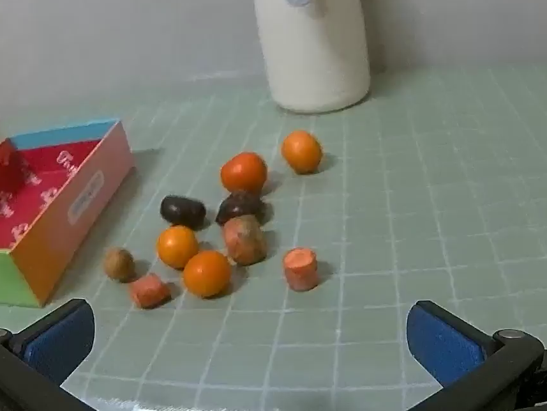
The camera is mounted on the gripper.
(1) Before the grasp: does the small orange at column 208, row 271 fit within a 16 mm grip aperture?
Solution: no
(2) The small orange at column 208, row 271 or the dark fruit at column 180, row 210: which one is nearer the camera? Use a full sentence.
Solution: In the comparison between the small orange at column 208, row 271 and the dark fruit at column 180, row 210, the closer to the camera is the small orange.
